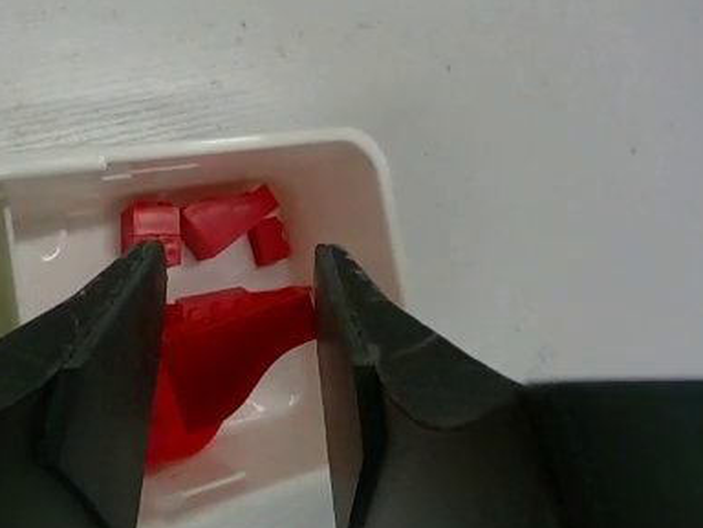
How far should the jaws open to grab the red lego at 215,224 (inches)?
0.6 inches

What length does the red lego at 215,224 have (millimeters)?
34 millimeters

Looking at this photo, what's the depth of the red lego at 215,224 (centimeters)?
24.2 centimeters

